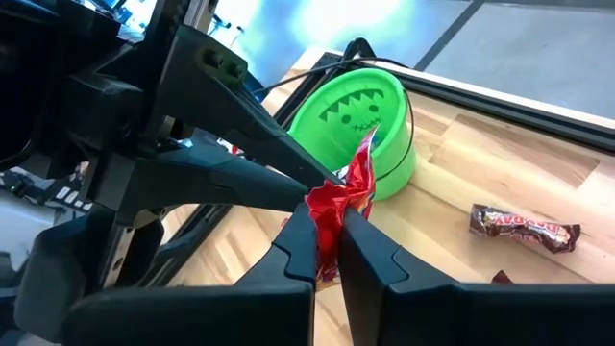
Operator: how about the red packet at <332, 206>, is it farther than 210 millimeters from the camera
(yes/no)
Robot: no
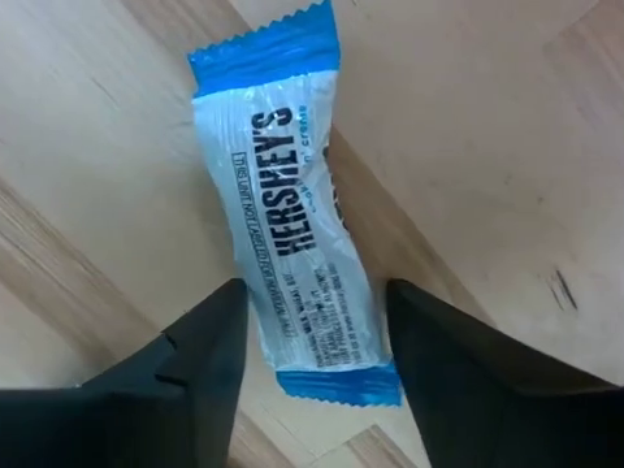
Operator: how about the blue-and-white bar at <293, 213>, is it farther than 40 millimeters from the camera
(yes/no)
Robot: yes
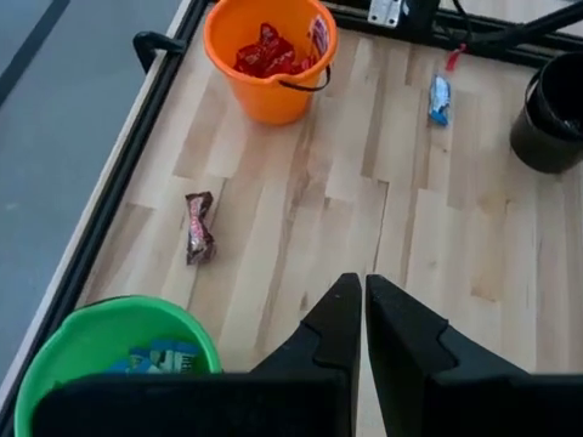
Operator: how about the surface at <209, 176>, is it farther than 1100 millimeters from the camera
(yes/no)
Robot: no
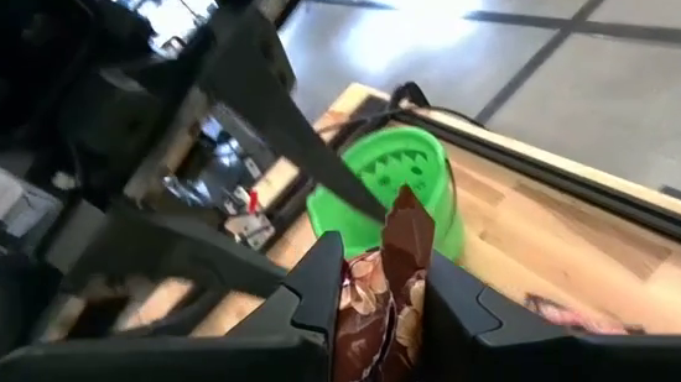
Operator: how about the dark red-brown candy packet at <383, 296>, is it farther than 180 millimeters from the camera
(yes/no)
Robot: no
